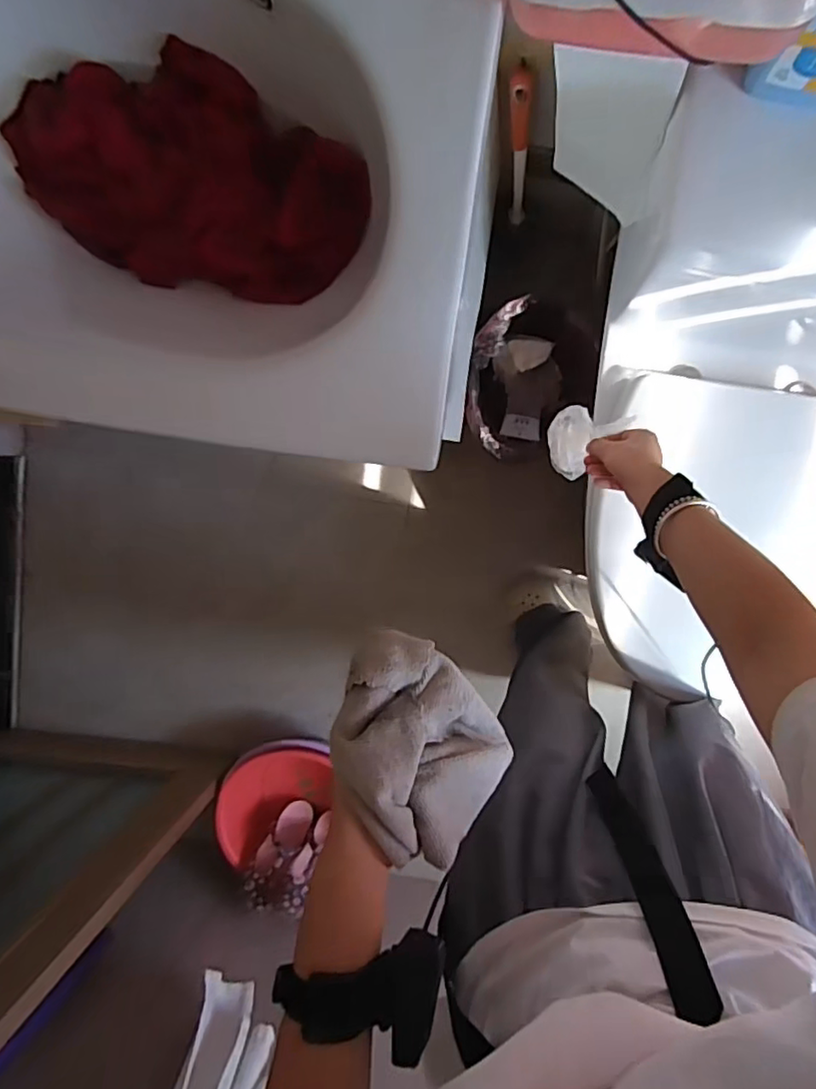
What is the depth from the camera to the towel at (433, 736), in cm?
43.4
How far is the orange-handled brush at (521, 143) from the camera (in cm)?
85.6
